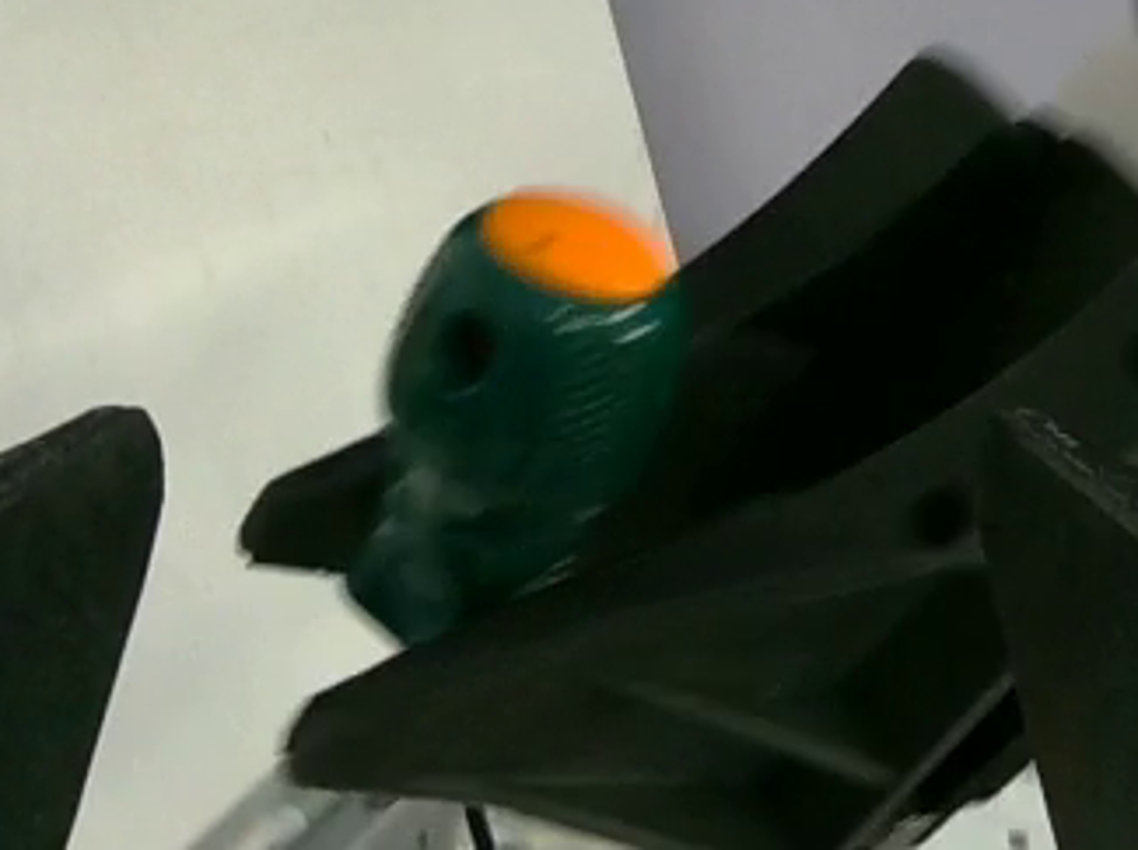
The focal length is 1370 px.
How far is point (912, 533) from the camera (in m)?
0.162
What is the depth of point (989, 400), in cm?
16.6
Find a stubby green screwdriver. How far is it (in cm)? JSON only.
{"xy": [544, 330], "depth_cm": 14.6}
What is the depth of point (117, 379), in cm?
41.1
